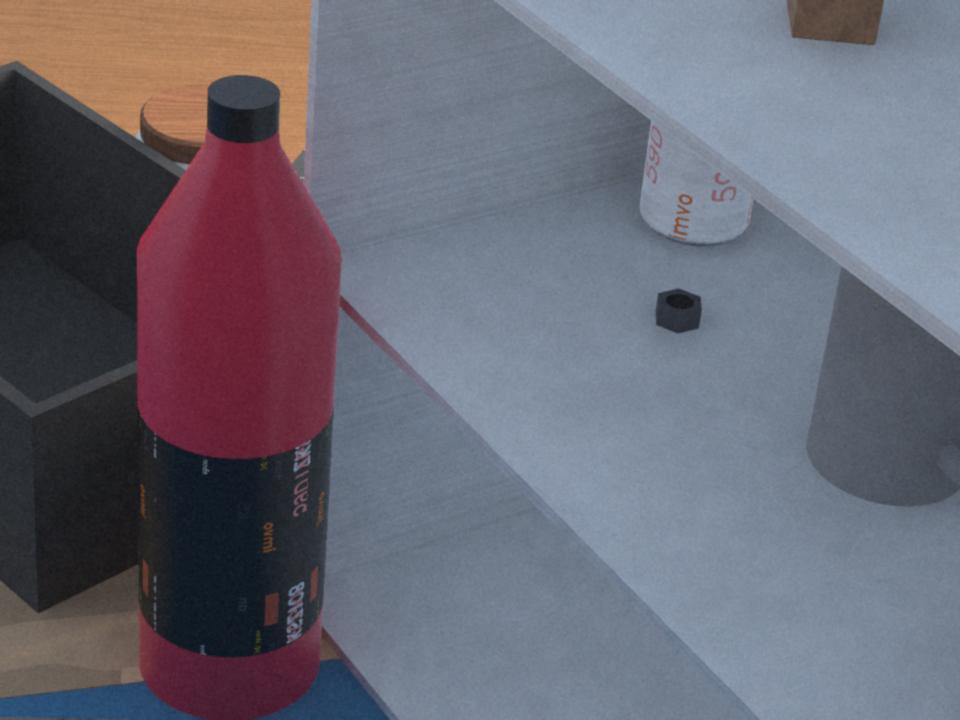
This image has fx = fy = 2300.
Input: What is the distance between the bottle located at [235, 420] and the nut located at [678, 310], measured point to point?
A: 13.1 cm B: 20.2 cm
Output: B: 20.2 cm
Input: nearer the camera? point [649, 585] or the nut located at [678, 310]
A: the nut located at [678, 310] B: point [649, 585]
Output: B: point [649, 585]
Input: I want to know how far point [78, 179] is from point [512, 259].
A: 74.2 cm B: 37.7 cm
Output: B: 37.7 cm
